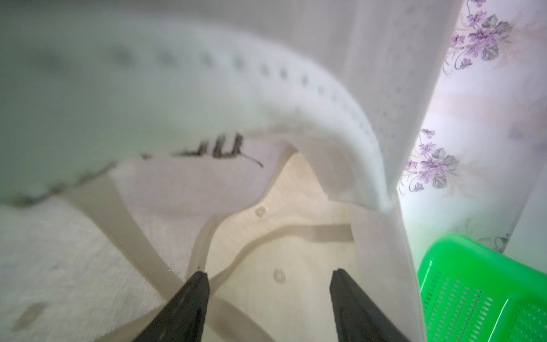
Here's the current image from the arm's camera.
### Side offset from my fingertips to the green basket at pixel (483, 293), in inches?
The TCP must translate sideways to align with the green basket at pixel (483, 293), by 12.3 in right.

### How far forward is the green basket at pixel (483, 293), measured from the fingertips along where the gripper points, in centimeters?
For the fingertips to be even with the green basket at pixel (483, 293), the arm must advance 11.0 cm.

